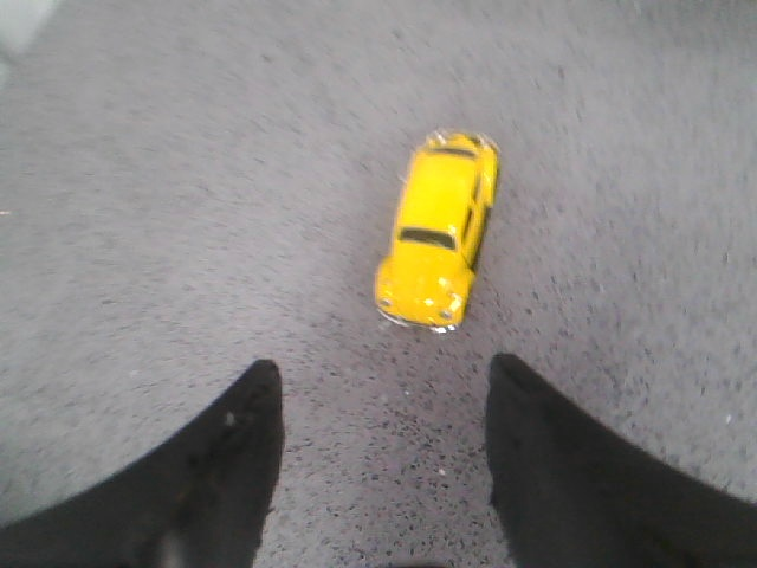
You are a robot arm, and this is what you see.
Along the approach axis only, how far from the fingertips to the yellow beetle (mm)? Tell me briefly.
Answer:
168 mm more.
Does reaching the yellow beetle mean moving the hand left or right? Tell me briefly.
Answer:
I'd say right.
